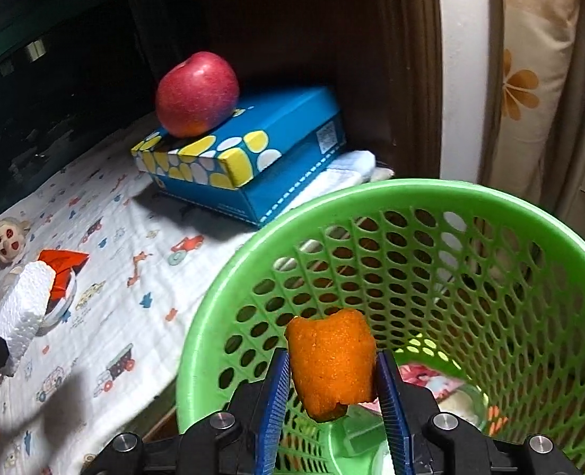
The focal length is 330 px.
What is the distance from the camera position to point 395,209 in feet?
0.77

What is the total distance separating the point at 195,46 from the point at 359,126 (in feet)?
2.01

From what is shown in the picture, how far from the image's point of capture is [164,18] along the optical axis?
688 millimetres

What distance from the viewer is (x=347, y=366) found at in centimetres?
10.5

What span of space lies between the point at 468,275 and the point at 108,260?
402 millimetres

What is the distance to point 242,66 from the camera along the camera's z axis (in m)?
0.41

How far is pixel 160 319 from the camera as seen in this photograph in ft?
0.85

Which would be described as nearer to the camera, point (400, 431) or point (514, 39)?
point (400, 431)

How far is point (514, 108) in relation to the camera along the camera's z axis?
42.9 centimetres

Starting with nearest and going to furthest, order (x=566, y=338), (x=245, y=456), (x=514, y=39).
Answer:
(x=245, y=456)
(x=566, y=338)
(x=514, y=39)

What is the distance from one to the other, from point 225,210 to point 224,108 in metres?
0.10

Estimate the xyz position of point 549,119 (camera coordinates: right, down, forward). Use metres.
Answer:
(0.423, -0.220, 0.402)

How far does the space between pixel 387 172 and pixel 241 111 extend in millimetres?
169

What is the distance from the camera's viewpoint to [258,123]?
279mm

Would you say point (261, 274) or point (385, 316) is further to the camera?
point (385, 316)

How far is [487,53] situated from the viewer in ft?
1.40

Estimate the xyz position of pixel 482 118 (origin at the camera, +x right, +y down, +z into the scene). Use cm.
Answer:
(34.9, -23.8, 51.6)
